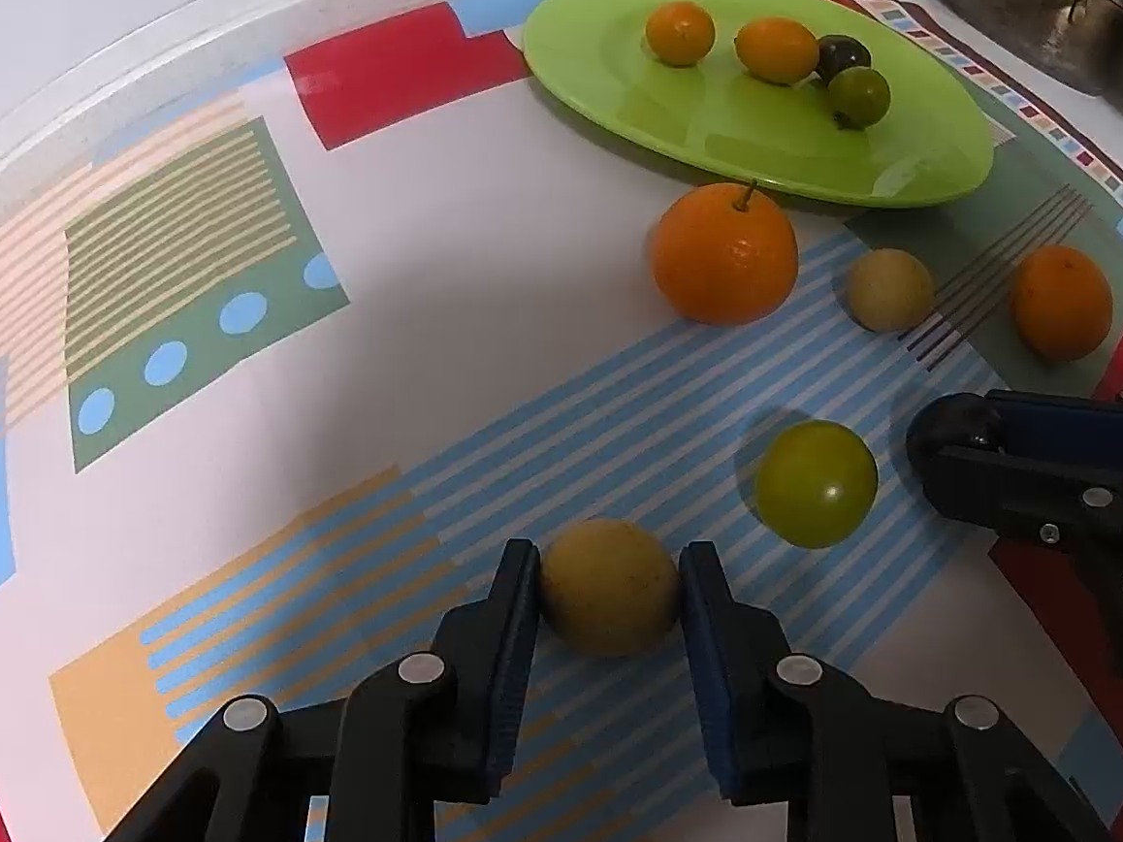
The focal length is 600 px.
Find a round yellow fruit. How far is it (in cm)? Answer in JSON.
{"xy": [607, 586], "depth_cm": 10.2}
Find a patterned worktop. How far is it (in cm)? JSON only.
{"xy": [159, 487], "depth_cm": 12.8}
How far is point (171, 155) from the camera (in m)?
0.191
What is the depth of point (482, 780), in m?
0.064
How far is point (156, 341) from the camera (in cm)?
15.1
